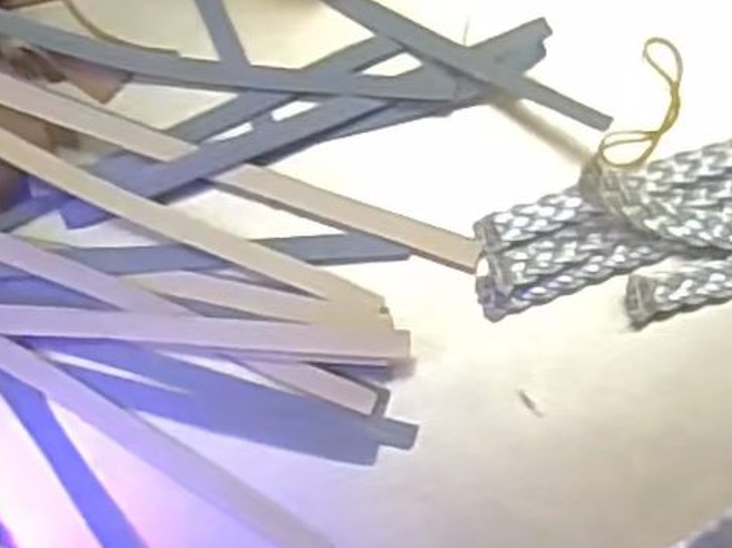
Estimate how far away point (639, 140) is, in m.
0.353
